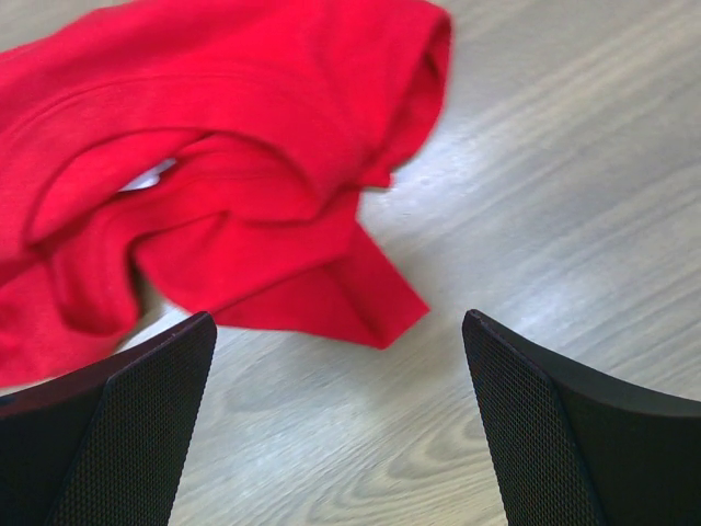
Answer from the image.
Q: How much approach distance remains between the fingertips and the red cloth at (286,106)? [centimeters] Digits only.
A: 6.7
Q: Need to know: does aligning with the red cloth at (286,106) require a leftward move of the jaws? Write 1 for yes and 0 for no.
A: 1
